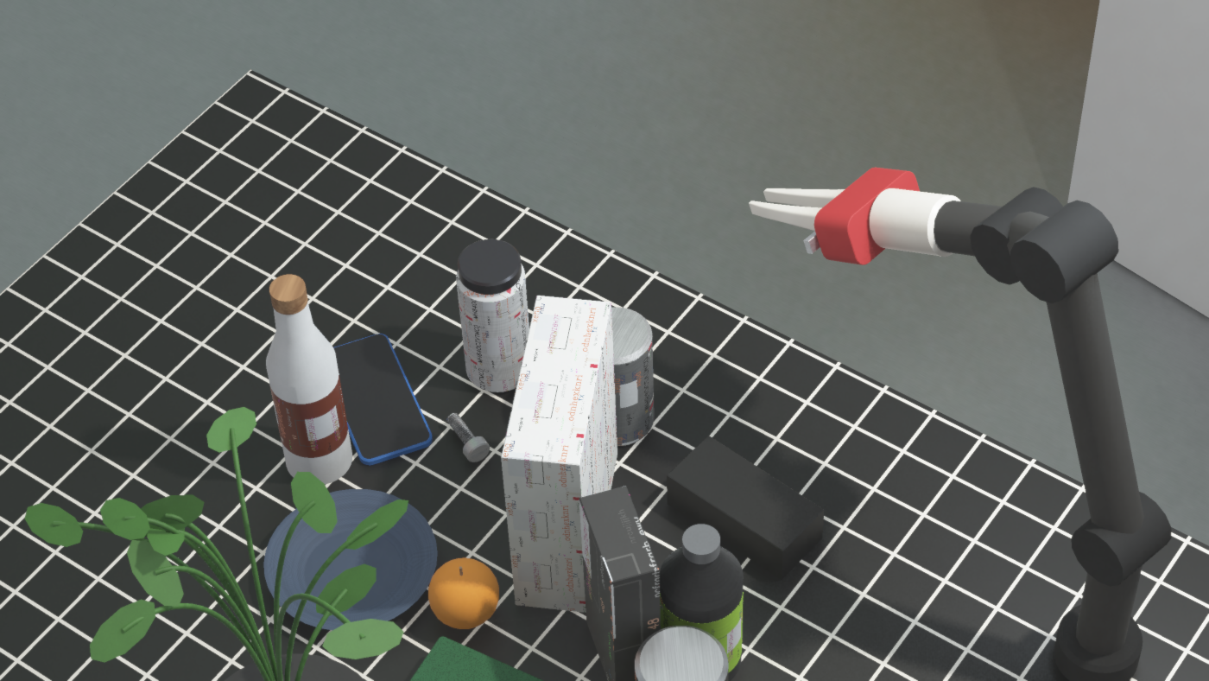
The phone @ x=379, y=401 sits 2.31 m from the camera.
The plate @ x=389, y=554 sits 2.20 m from the camera.
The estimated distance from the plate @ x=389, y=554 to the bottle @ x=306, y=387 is 0.17 m.
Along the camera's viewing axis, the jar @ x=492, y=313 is 2.23 m out.
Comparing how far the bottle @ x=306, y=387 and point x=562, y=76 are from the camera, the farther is point x=562, y=76.
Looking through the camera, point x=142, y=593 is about 2.19 m away.
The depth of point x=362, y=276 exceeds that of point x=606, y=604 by 0.40 m.
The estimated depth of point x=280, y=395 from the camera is 2.17 m.
